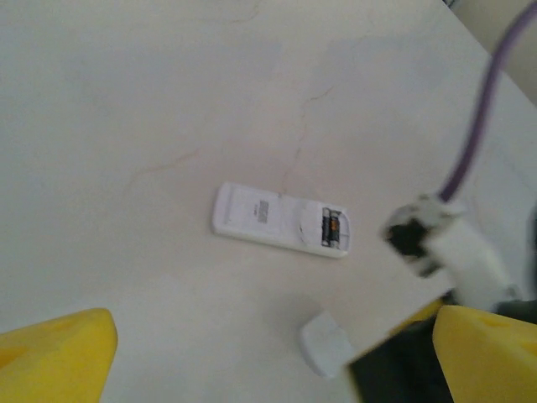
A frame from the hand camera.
The longest side of the remote control is approximately 0.144 meters.
The batteries is at a depth of 0.341 meters.
From the lens, the remote control is about 0.331 meters away.
